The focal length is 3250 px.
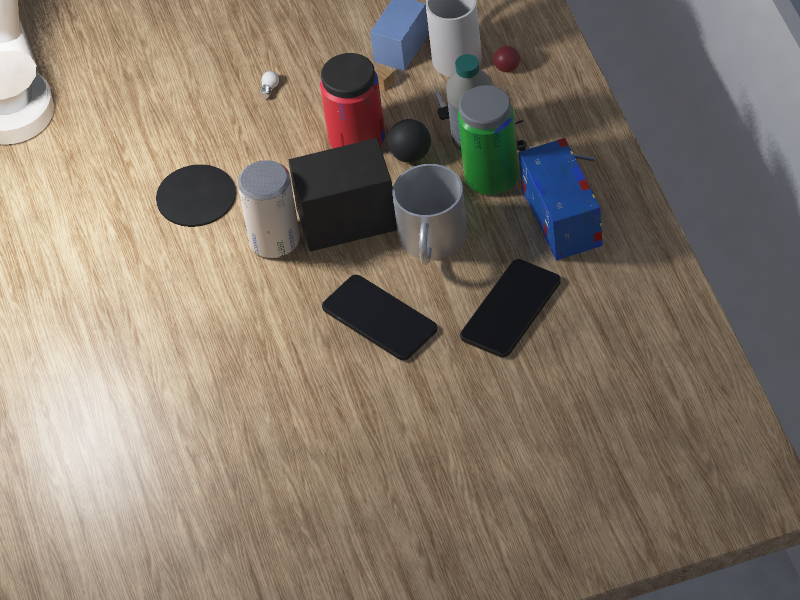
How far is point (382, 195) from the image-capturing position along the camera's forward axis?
161.37 inches

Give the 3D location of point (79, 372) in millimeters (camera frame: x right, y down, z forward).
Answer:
(-400, 90, 4055)

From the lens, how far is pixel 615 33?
16.294 feet

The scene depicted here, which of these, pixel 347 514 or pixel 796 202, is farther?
pixel 796 202

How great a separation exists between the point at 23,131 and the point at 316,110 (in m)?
0.388

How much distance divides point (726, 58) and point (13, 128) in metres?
0.956

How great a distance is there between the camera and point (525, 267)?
4.089 meters

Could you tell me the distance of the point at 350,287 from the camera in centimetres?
409.3

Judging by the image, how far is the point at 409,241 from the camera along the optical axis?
4108 mm

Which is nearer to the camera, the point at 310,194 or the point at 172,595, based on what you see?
the point at 172,595

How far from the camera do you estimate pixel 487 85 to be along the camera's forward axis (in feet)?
13.483

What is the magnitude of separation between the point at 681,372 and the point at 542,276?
0.228m

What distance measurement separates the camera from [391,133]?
4.200 metres

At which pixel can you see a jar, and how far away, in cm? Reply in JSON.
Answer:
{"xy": [351, 100], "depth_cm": 415.5}

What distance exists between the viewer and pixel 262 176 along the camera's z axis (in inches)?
160.28

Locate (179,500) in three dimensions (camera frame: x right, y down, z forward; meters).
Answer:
(-0.266, 0.242, 3.917)

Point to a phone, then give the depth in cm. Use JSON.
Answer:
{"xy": [510, 308], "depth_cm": 405.0}

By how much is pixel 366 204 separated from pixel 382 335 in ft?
0.584
